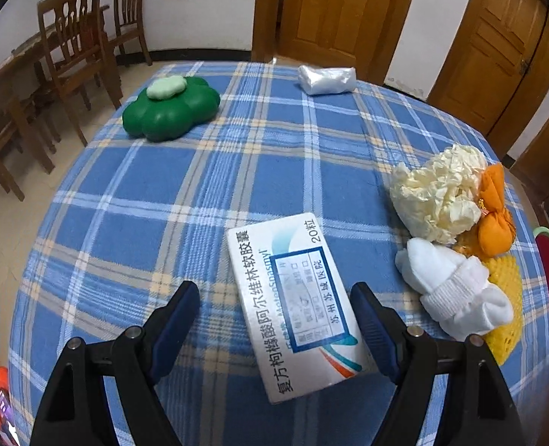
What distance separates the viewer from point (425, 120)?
249 millimetres

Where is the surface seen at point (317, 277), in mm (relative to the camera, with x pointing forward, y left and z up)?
(109, -20, -26)

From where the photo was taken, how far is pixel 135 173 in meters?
0.158

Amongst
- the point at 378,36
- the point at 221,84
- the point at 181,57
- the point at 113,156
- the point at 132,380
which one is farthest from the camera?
the point at 181,57

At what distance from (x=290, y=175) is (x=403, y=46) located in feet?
5.350

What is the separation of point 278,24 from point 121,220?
6.763 feet

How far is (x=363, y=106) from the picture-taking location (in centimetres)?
23.7

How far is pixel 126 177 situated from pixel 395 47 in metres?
1.692

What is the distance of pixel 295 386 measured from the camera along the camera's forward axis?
0.083m

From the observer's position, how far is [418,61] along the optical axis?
41.37 inches

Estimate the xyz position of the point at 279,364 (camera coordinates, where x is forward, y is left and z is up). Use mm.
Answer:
(88, -2, -62)

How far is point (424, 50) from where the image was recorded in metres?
0.966

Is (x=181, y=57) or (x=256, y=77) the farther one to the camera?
(x=181, y=57)

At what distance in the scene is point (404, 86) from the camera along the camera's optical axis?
4.135 feet

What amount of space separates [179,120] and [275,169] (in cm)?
9.1

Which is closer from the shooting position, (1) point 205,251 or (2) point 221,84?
(1) point 205,251

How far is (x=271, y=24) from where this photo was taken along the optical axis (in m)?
1.266

